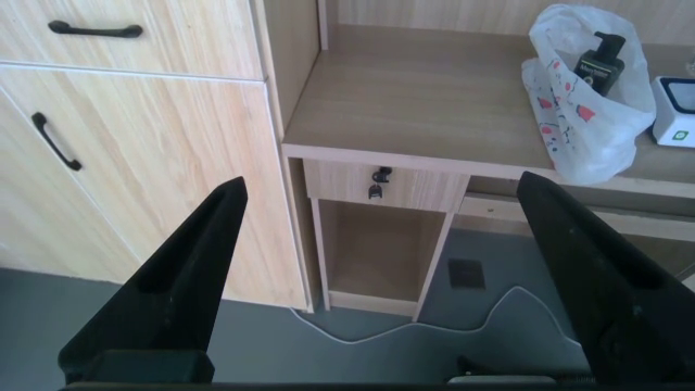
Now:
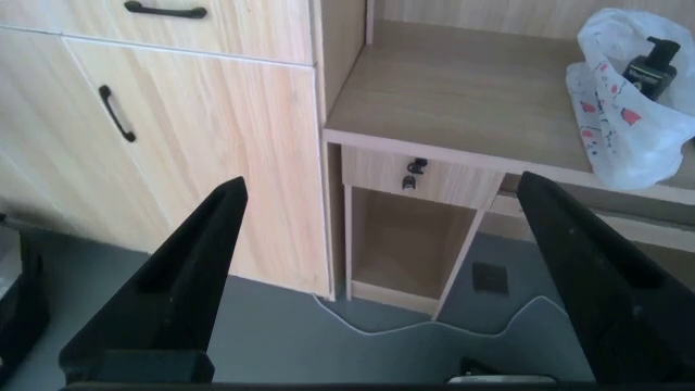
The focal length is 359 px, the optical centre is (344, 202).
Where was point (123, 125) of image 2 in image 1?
[65, 153]
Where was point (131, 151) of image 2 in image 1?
[79, 180]
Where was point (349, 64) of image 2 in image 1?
[304, 73]
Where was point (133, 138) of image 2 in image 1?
[78, 166]
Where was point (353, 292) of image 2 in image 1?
[331, 302]
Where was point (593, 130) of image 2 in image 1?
[551, 126]
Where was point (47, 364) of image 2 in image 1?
out of view
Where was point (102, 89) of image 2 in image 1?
[36, 117]
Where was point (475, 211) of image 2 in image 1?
[444, 214]
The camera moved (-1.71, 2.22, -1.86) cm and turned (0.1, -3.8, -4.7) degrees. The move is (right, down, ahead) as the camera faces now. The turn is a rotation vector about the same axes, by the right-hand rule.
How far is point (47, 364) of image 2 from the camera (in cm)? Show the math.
Match in image 1: out of view, so can't triangulate
Estimated depth ≈ 93.6 cm
